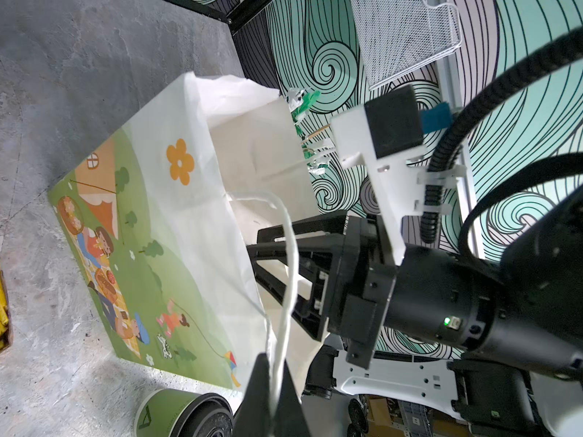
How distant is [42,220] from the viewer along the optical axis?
252 mm

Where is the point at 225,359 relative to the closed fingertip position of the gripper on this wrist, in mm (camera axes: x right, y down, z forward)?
(-36, 39, 73)

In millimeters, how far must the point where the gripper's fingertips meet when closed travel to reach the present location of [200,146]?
98

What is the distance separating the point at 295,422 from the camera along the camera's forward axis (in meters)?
0.061

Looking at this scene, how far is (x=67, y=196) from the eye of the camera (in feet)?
0.742

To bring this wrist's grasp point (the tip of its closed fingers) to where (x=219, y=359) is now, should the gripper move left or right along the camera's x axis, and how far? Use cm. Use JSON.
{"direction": "left", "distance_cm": 4.2}

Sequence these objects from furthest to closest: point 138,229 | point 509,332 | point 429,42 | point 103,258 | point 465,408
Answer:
point 429,42
point 465,408
point 103,258
point 138,229
point 509,332

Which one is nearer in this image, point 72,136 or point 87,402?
point 87,402

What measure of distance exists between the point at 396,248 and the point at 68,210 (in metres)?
0.309

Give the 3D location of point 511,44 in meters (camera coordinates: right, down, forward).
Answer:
(0.392, -0.293, 0.493)

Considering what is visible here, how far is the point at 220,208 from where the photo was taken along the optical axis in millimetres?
124

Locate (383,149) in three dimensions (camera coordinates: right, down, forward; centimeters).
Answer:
(4.9, -3.5, 14.0)

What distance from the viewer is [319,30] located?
605 mm

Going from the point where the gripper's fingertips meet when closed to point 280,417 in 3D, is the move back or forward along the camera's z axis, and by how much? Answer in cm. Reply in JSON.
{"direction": "back", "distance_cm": 3.0}

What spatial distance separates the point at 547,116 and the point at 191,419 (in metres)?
0.736

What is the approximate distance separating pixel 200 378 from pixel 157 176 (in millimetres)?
155

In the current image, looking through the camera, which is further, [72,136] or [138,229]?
[72,136]

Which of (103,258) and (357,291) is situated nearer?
(357,291)

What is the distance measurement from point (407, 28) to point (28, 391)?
0.731 metres

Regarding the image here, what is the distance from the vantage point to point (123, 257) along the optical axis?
0.198m

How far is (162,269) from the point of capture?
171mm

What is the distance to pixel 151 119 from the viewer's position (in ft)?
0.429

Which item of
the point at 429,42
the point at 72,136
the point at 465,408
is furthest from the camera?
the point at 429,42

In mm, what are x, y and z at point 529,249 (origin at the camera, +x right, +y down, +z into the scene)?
(111, 14, 127)

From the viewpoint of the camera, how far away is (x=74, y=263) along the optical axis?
270 millimetres

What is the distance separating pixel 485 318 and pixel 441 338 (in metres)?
0.025

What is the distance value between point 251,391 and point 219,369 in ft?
0.404
